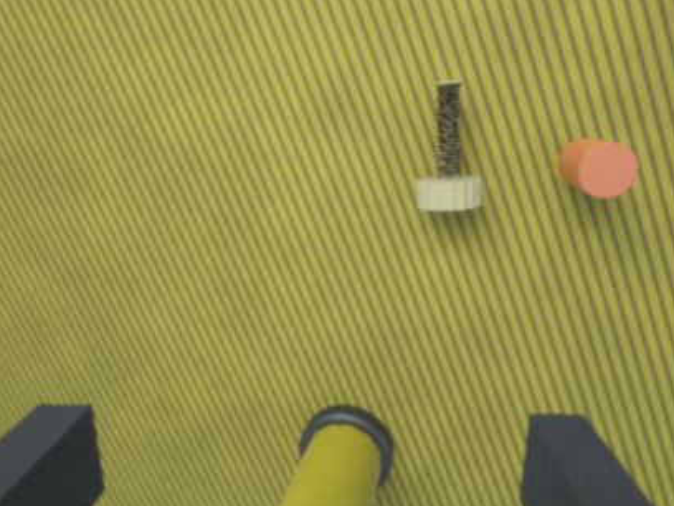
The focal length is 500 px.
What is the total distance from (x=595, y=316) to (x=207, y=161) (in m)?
0.349

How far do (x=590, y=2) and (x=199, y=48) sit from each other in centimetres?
29.7

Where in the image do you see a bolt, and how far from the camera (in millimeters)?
(450, 179), 368 millimeters

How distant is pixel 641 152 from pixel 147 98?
0.397m

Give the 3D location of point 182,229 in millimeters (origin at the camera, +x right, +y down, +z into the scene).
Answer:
(-141, -22, 467)

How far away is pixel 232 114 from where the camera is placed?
0.430m

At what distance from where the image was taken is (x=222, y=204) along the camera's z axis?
0.452 meters

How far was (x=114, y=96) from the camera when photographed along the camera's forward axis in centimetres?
45.2

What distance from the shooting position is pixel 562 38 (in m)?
0.359

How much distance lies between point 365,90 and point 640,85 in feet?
0.644

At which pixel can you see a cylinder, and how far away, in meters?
[598, 167], 0.305 meters

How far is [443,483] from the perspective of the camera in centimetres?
46.8

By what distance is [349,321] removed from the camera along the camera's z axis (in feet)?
1.477

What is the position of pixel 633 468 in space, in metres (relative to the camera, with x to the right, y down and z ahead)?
(0.256, 0.186, 0.420)

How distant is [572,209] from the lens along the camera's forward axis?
1.258 ft

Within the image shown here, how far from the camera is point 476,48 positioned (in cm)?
37.4
